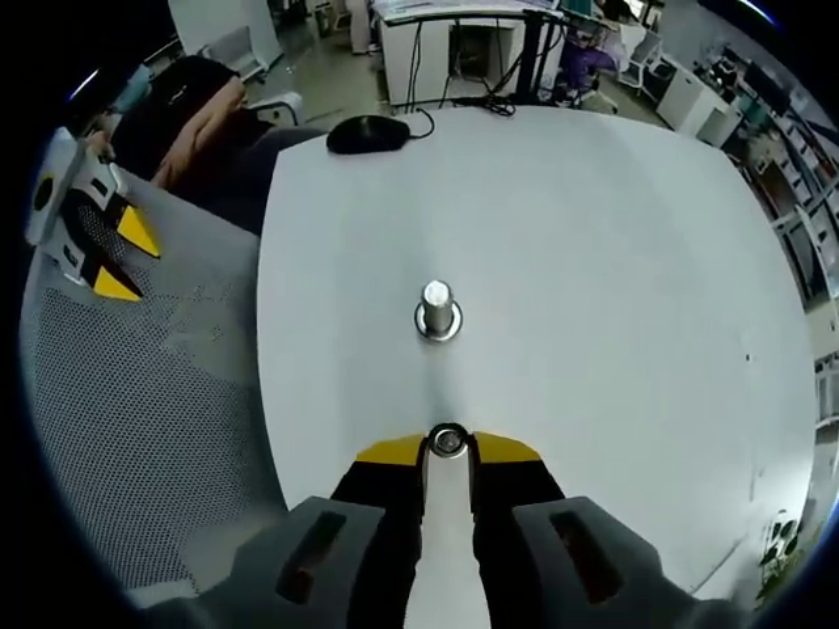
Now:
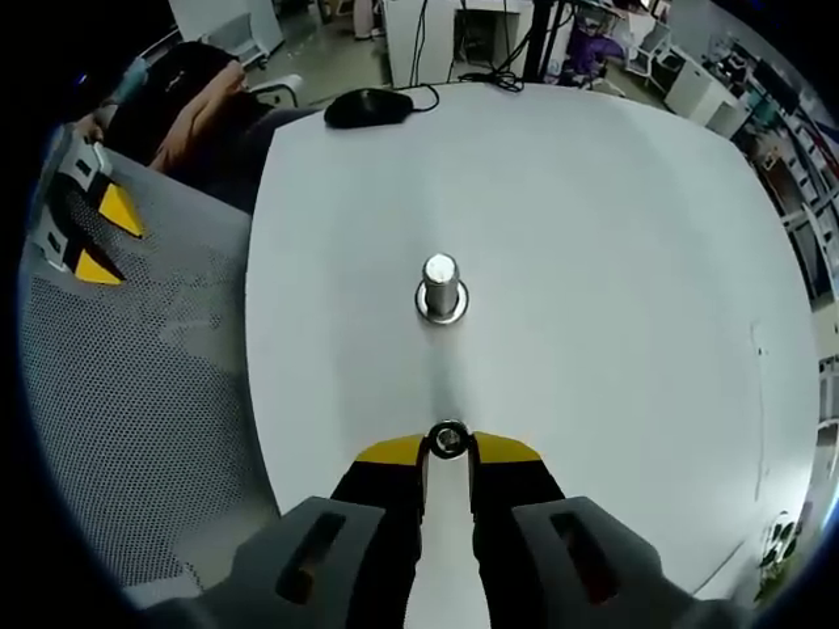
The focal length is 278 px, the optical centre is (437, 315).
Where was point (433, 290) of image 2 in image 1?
[430, 311]
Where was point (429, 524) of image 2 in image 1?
[429, 524]
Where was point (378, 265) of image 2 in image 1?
[380, 286]
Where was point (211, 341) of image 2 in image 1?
[223, 354]
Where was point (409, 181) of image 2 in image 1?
[407, 207]
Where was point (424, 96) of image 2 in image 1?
[420, 122]
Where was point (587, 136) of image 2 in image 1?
[575, 157]
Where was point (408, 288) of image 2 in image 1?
[407, 307]
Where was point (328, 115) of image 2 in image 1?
[330, 141]
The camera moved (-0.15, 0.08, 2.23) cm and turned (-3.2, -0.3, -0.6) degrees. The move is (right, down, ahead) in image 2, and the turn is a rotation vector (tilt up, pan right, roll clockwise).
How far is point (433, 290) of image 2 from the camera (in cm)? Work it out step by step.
In image 1: (430, 311)
Lens distortion: small
With the camera's turn undone = (430, 311) rotated by (3.2, 0.3, 0.6) degrees = (432, 295)
Parallax in y = 295 − 290 = 5 px, too small to triangulate
Depth by eye ≈ 15.0 cm
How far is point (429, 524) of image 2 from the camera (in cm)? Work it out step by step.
In image 1: (429, 524)
Lens distortion: too large to triangulate
Depth by eye ≈ 16.1 cm
